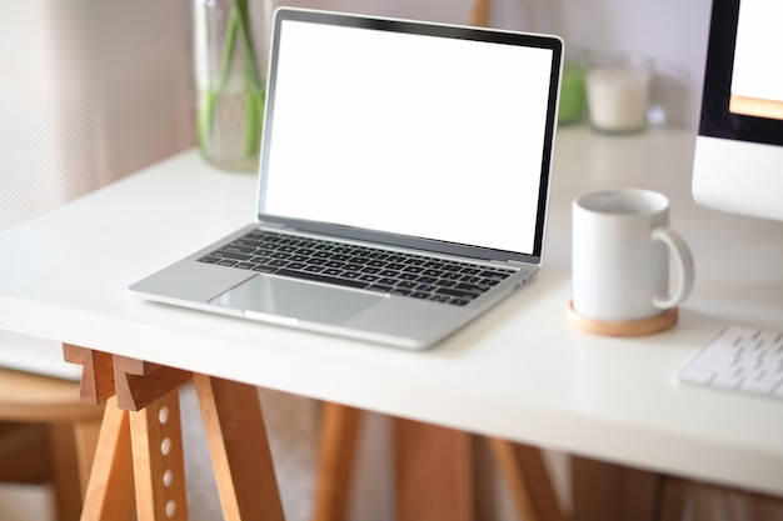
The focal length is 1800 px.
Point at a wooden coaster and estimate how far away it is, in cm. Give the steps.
Position in the image: (623, 325)
Endpoints: (568, 321), (676, 322)
Size in pixels = sqrt((676 - 568)^2 + (322 - 321)^2) = 108 px
True size ≈ 8.5 cm
Distance = focal length * true size / size in pixels = 1800 * 8.5 / 108 = 141.7 cm
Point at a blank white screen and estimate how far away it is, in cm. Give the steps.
Position in the image: (408, 135)
Endpoints: (275, 113), (540, 155)
Size in pixels = sqrt((540 - 275)^2 + (155 - 113)^2) = 268 px
True size ≈ 23.6 cm
Distance = focal length * true size / size in pixels = 1800 * 23.6 / 268 = 158.5 cm
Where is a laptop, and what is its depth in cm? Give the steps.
Position in the image: (385, 180)
Endpoints: (213, 311), (554, 38)
Size in pixels = sqrt((554 - 213)^2 + (311 - 38)^2) = 437 px
True size ≈ 37.9 cm
Distance = focal length * true size / size in pixels = 1800 * 37.9 / 437 = 156.1 cm
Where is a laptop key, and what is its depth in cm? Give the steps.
Position in the image: (322, 279)
Endpoints: (275, 271), (368, 285)
Size in pixels = sqrt((368 - 275)^2 + (285 - 271)^2) = 94 px
True size ≈ 7.8 cm
Distance = focal length * true size / size in pixels = 1800 * 7.8 / 94 = 149.4 cm
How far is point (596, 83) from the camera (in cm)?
190.2
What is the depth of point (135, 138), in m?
1.986
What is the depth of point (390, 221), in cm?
158.9
